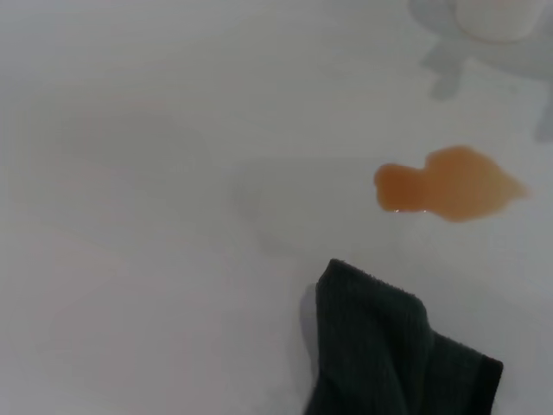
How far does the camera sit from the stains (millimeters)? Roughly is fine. approximately 294 mm
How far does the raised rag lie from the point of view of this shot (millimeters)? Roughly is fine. approximately 222 mm
